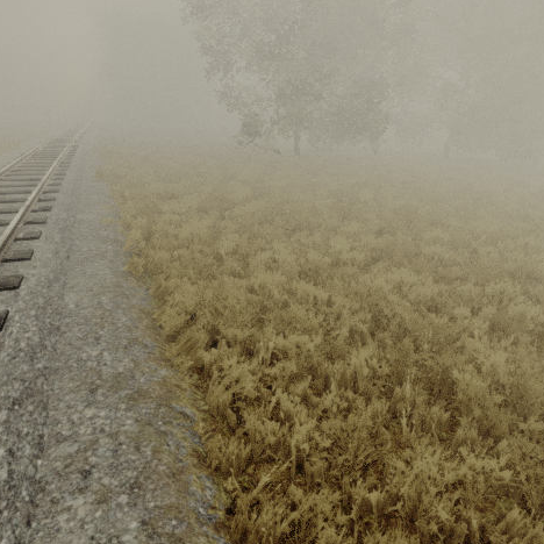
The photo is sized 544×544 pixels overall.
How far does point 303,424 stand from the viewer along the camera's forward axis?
3600mm

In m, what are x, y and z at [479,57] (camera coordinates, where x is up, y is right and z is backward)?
(14.29, 13.81, -23.84)

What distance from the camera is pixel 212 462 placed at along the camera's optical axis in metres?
3.45

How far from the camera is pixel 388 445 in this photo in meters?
3.35

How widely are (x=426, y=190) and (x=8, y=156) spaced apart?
72.1 feet

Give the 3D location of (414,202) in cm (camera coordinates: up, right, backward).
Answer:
(259, 531, -1360)

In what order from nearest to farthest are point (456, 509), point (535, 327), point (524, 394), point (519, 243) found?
point (456, 509)
point (524, 394)
point (535, 327)
point (519, 243)

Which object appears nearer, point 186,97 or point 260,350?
point 260,350

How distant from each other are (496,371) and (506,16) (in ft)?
103

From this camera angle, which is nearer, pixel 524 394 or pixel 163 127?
pixel 524 394

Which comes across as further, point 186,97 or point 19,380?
point 186,97

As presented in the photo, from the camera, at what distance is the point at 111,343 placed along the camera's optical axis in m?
4.65

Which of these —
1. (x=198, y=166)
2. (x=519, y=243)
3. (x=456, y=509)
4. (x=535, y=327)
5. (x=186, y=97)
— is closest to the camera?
(x=456, y=509)

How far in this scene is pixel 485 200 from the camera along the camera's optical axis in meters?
15.0

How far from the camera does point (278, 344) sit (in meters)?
4.91

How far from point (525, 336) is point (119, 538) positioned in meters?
5.82

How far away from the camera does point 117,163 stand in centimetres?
2038

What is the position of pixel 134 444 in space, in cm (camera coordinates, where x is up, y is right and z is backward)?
(-148, -119, -331)

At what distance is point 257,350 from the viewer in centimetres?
522

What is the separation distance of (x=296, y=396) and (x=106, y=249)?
5.37 m

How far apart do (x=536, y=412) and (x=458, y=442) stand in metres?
0.92

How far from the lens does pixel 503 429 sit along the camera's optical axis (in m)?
3.89
